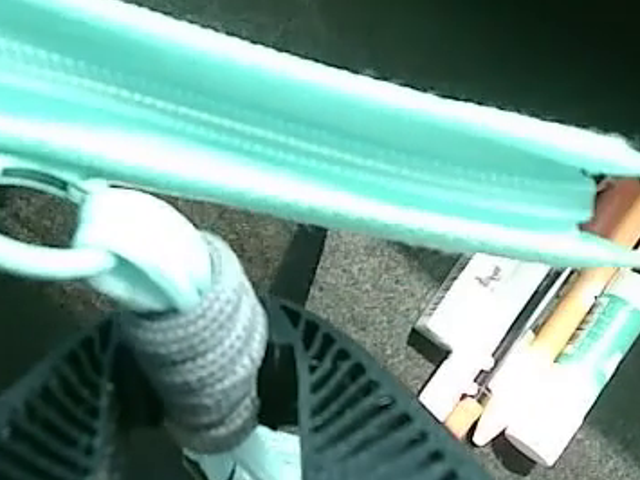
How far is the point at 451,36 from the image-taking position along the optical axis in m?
0.344

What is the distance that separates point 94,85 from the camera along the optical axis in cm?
12.9

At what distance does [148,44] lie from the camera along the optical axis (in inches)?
4.98

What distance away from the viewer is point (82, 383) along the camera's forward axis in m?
0.116

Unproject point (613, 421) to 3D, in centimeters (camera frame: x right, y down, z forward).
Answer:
(11.8, 7.3, 35.2)

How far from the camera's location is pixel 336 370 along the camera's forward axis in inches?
4.83

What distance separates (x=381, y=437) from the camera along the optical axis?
0.107 m

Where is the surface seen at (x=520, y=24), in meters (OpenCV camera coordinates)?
(0.085, -0.092, 0.354)

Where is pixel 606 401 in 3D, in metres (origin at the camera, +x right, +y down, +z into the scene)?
(0.116, 0.065, 0.353)

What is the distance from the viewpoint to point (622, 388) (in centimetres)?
35.6

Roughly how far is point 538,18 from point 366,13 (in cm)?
7.7

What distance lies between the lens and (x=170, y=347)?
11.7 cm

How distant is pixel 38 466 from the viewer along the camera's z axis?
0.099 meters
